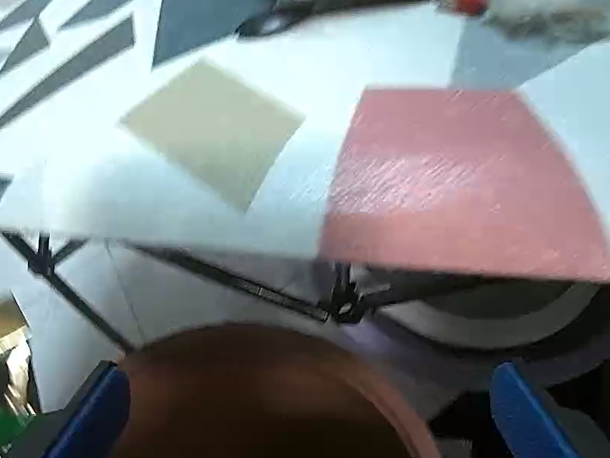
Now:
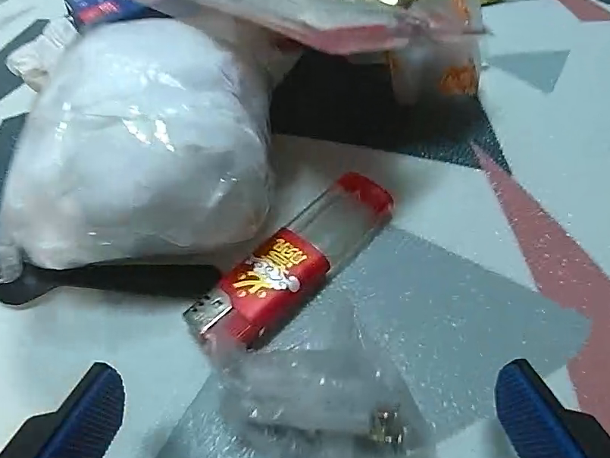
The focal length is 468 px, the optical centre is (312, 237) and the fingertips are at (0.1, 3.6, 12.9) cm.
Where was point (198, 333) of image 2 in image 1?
[447, 2]
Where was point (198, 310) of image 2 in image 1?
out of view
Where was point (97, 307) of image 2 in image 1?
[353, 16]
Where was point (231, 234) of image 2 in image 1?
out of view
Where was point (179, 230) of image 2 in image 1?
out of view
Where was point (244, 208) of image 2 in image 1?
out of view
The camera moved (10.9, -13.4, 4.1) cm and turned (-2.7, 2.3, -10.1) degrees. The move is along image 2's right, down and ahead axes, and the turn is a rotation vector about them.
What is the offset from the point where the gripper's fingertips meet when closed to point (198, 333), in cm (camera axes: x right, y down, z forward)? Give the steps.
In image 1: (447, 2)
Lens distortion: too large to triangulate
Estimated depth ≈ 14.3 cm
Right of the camera = (x − centre x) × depth / focal length = (198 − 312) × 14.3 / 468 = -3.5 cm
Down from the camera = (y − centre y) × depth / focal length = (333 − 237) × 14.3 / 468 = 2.9 cm
From the fingertips = (right, down, depth) − fingertips = (-3.5, 2.9, 14.3) − (0.1, 3.6, 12.9) = (-3.6, -0.7, 1.4) cm
Between the fingers? no
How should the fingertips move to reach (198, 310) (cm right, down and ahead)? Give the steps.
In image 1: out of view, so can't triangulate
Estimated depth ≈ 14.5 cm
Right of the camera = (x − centre x) × depth / focal length = (198 − 312) × 14.5 / 468 = -3.5 cm
Down from the camera = (y − centre y) × depth / focal length = (310 − 237) × 14.5 / 468 = 2.3 cm
From the fingertips = (right, down, depth) − fingertips = (-3.5, 2.3, 14.5) − (0.1, 3.6, 12.9) = (-3.6, -1.3, 1.6) cm
Between the fingers? no
